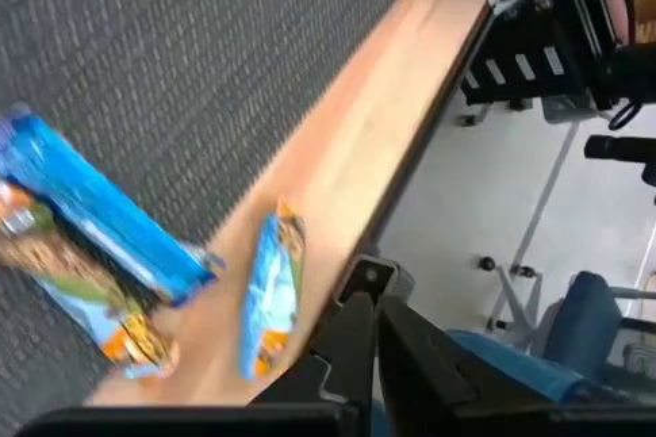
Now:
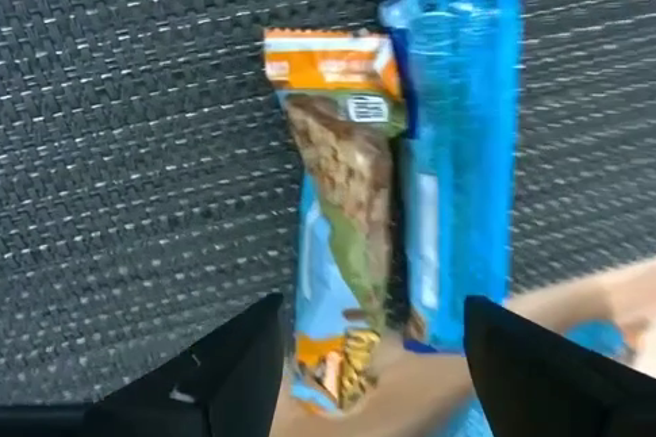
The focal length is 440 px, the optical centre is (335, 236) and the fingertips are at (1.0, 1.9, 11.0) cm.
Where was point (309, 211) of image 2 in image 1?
[44, 286]
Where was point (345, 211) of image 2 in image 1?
[52, 271]
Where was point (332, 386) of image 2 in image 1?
[140, 356]
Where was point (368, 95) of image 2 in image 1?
[14, 214]
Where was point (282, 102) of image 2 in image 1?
out of view
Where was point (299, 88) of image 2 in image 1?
out of view
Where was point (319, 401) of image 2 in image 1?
[146, 370]
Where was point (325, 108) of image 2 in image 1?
out of view
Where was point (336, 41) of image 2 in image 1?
out of view
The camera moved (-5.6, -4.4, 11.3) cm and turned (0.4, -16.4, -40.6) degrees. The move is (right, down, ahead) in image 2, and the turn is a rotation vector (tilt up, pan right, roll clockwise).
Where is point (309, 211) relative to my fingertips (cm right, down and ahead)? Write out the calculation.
Same point in image 1: (44, 286)
Lens distortion: small
With the camera's turn undone = (44, 286) rotated by (-0.4, 16.4, 40.6) degrees = (222, 146)
Shift in x = 222 - 309 = -87 px
Pixels from centre = 222 - 335 = -113 px
Depth = (focal length * move right - pixels from centre * move ahead) / shift = (440 * (-5.6) - (-113) * 11.3) / (-87) = (-2464 - (-1276.9)) / (-87) = -1187.1 / (-87) = 13.6 cm
Right of the camera = (x - centre x) * depth / focal length = (309 - 335) * 13.6 / 440 = -0.8 cm
Down from the camera = (y - centre y) * depth / focal length = (211 - 236) * 13.6 / 440 = -0.8 cm
From the fingertips = (right, down, depth) - fingertips = (-0.8, -0.8, 13.6) - (1.0, 1.9, 11.0) = (-1.8, -2.7, 2.6) cm
Would closing now pinch that exact spot? no
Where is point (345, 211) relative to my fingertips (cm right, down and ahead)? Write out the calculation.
Same point in image 1: (52, 271)
Lens distortion: small
With the camera's turn undone = (52, 271) rotated by (-0.4, 16.4, 40.6) degrees = (235, 140)
Shift in x = 235 - 345 = -110 px
Pixels from centre = 235 - 335 = -100 px
Depth = (focal length * move right - pixels from centre * move ahead) / shift = (440 * (-5.6) - (-100) * 11.3) / (-110) = (-2464 - (-1130)) / (-110) = -1334 / (-110) = 12.1 cm
Right of the camera = (x - centre x) * depth / focal length = (345 - 335) * 12.1 / 440 = 0.3 cm
Down from the camera = (y - centre y) * depth / focal length = (211 - 236) * 12.1 / 440 = -0.7 cm
From the fingertips = (right, down, depth) - fingertips = (0.3, -0.7, 12.1) - (1.0, 1.9, 11.0) = (-0.7, -2.6, 1.1) cm
Would closing now pinch that exact spot? no
